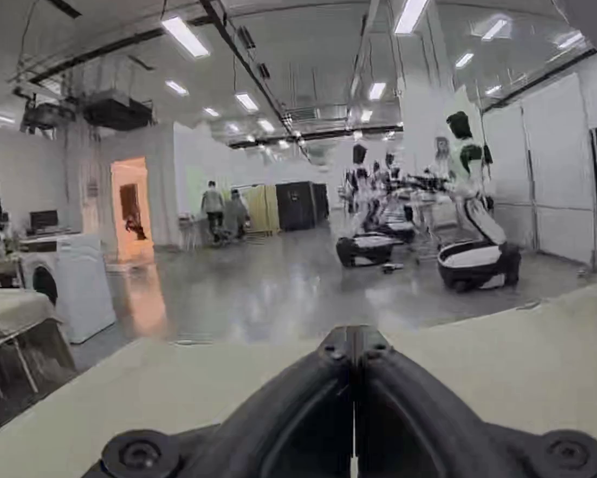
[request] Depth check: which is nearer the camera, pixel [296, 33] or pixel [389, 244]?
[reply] Pixel [389, 244]
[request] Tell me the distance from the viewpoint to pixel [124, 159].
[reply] 683 centimetres
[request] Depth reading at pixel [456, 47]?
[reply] 640 centimetres
